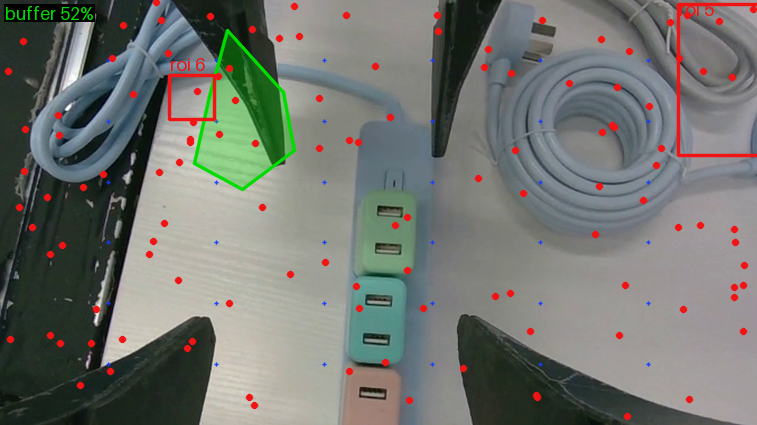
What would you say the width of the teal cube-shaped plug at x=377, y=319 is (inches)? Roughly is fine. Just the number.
1

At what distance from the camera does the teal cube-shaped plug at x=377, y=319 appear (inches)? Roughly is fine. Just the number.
9

